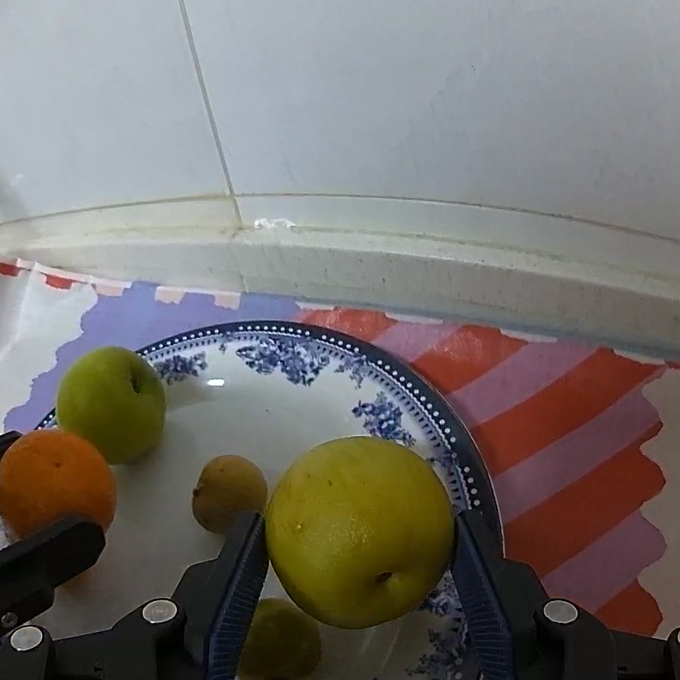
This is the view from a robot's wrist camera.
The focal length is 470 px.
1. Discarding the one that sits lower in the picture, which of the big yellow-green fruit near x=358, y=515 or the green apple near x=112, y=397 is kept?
The green apple
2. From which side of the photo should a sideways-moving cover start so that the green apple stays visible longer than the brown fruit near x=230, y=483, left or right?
Right
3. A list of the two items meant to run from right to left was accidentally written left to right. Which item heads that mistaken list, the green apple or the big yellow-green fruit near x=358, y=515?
The green apple
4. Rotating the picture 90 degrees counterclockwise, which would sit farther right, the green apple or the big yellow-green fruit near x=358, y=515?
The big yellow-green fruit
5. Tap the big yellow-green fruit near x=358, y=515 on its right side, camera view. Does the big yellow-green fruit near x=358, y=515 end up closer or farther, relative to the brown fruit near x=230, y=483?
Closer
